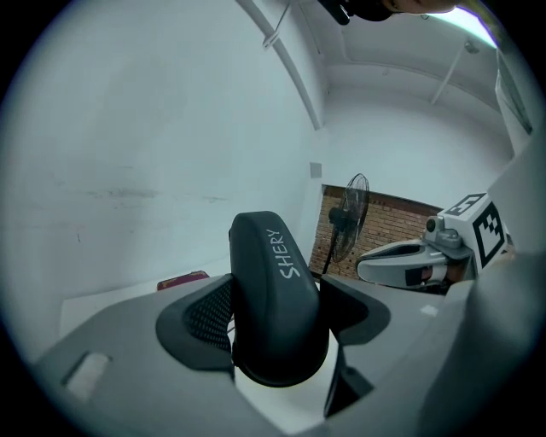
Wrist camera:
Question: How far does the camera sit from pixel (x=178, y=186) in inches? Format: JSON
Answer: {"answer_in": 13.9}

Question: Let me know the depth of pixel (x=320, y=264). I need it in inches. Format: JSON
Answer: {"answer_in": 73.1}

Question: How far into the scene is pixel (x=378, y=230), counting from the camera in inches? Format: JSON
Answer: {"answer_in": 57.0}

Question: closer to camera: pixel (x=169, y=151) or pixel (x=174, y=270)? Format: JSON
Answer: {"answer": "pixel (x=169, y=151)"}

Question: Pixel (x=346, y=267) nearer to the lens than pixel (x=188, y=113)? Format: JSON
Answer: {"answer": false}

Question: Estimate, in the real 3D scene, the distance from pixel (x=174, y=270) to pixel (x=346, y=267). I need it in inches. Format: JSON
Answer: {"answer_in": 77.9}

